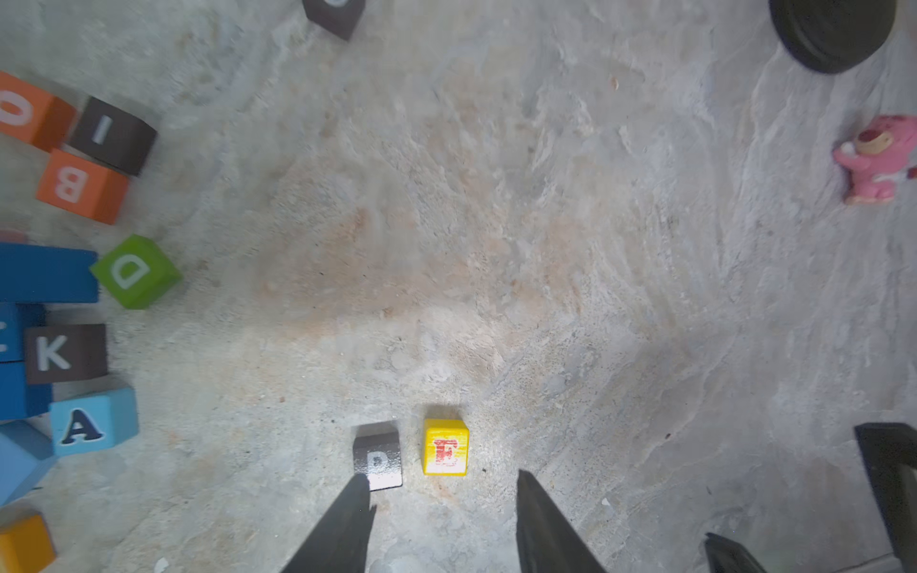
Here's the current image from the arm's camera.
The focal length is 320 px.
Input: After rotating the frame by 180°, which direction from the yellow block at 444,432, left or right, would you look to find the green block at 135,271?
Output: right
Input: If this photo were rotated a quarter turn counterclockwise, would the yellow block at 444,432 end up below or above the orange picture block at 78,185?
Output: above
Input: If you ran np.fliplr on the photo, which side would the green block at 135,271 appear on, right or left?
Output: right
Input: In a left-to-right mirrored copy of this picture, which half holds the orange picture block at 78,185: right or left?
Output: right
